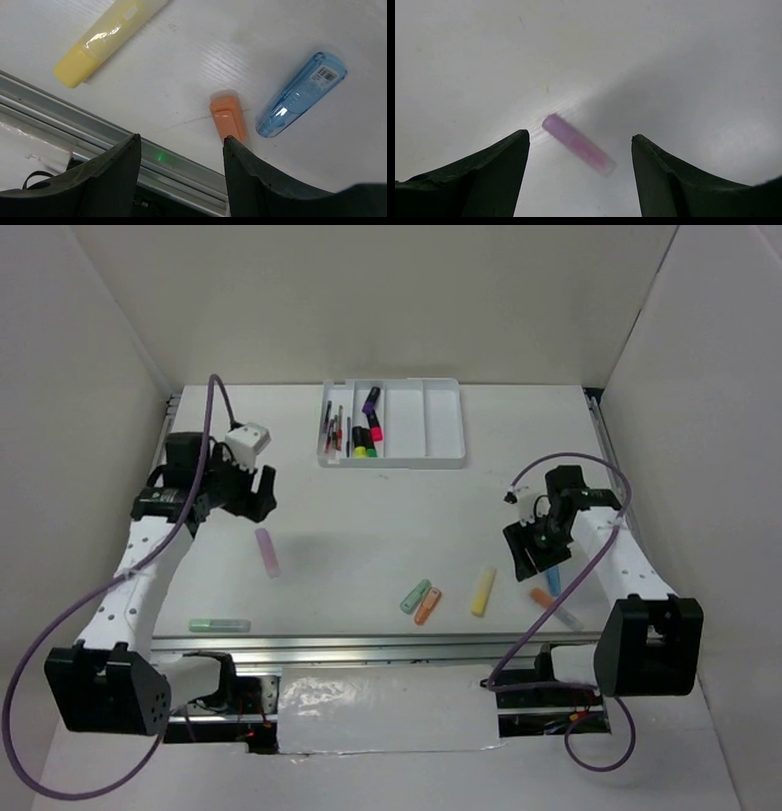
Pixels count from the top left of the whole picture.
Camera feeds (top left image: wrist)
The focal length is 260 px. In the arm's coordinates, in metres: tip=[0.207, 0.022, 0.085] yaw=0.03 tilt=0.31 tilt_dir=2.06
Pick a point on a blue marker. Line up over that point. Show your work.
Blue marker: at (300, 95)
Going straight down, the gripper lands at: (197, 79)
Gap right in the image ≈ 0.080 m
Gap up in the image ≈ 0.000 m
Image right, in the arm's axes = (cos(yaw), sin(yaw)) = (cos(0.03), sin(0.03)) = (1.000, 0.030)
Image up, in the arm's axes = (-sin(yaw), cos(yaw)) = (-0.030, 1.000)
Move = gap right × image right + gap up × image up = 0.080 × (1.000, 0.030) + 0.000 × (-0.030, 1.000) = (0.080, 0.002) m
New position = tip + move = (0.207, 0.022) + (0.080, 0.002) = (0.287, 0.024) m
Length of the move = √(0.080² + 0.002²) = 0.080 m
Lined up before the move (within 0.02 m)? 0.080 ≥ 0.02, so no
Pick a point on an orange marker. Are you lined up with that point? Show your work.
Orange marker: at (228, 118)
Going straight down, the gripper lands at: (197, 79)
Gap right in the image ≈ 0.027 m
Gap up in the image ≈ -0.026 m
Image right, in the arm's axes = (cos(yaw), sin(yaw)) = (cos(0.03), sin(0.03)) = (1.000, 0.030)
Image up, in the arm's axes = (-sin(yaw), cos(yaw)) = (-0.030, 1.000)
Move = gap right × image right + gap up × image up = 0.027 × (1.000, 0.030) + (-0.026) × (-0.030, 1.000) = (0.028, -0.025) m
New position = tip + move = (0.207, 0.022) + (0.028, -0.025) = (0.235, -0.003) m
Length of the move = √(0.028² + (-0.025)²) = 0.038 m
Lined up (within 0.02 m)? 0.038 ≥ 0.02, so no
